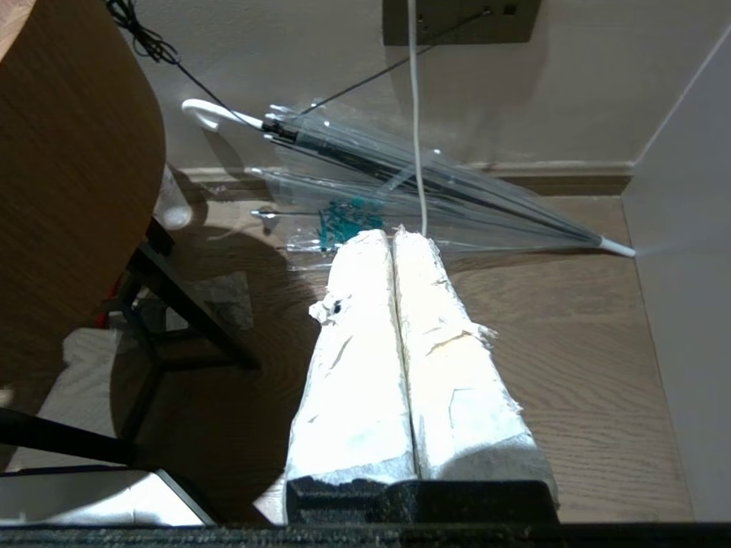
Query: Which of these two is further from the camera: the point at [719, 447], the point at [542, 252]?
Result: point at [542, 252]
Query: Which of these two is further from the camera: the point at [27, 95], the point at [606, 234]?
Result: point at [606, 234]
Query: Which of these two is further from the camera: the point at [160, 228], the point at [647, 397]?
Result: point at [160, 228]
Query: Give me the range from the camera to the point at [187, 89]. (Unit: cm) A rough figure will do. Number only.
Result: 65
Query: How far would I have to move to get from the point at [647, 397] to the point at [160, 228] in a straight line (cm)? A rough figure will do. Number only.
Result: 79
